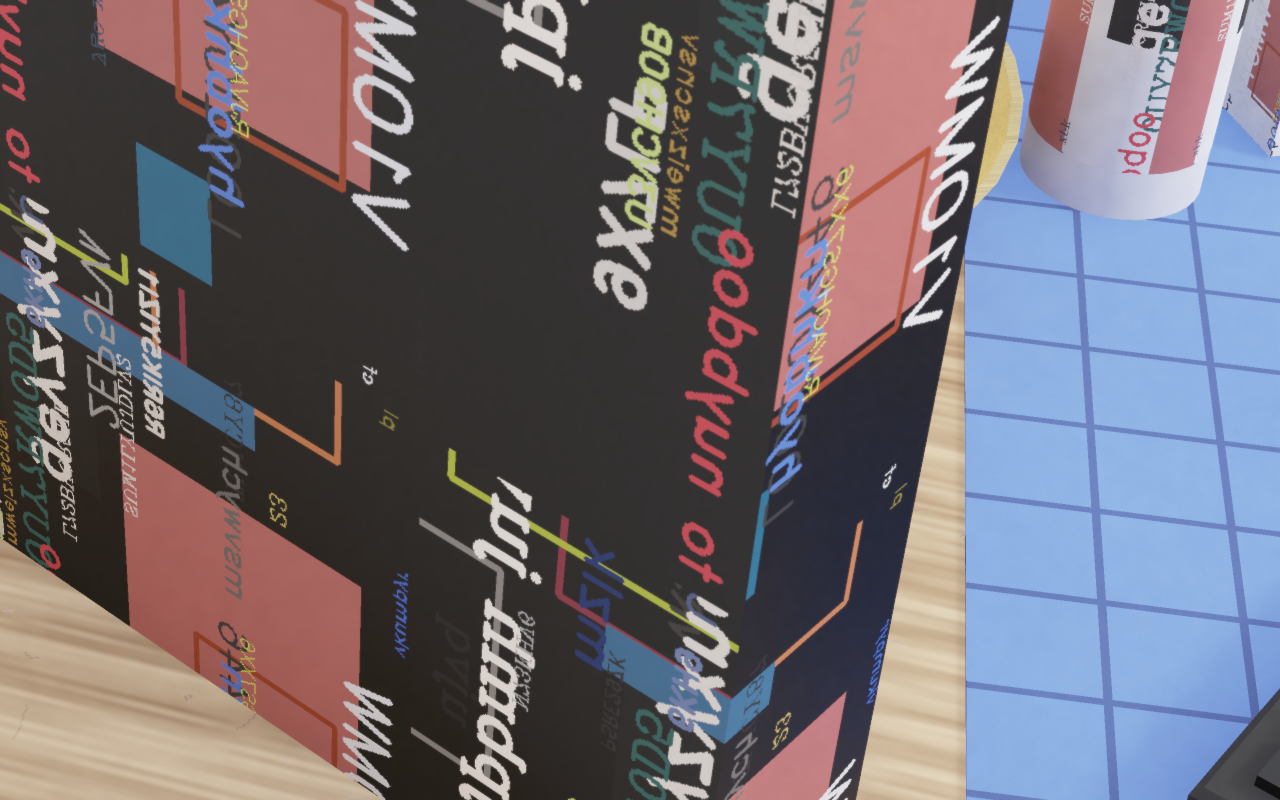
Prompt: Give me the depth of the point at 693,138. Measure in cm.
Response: I'd say 38.0 centimeters.

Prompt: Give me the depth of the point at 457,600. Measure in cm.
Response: I'd say 47.2 centimeters.

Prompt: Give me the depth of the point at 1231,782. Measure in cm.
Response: I'd say 52.4 centimeters.

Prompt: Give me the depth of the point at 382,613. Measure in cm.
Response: I'd say 48.9 centimeters.

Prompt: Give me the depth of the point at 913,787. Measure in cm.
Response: I'd say 53.6 centimeters.

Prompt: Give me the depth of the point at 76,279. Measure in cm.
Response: I'd say 50.3 centimeters.

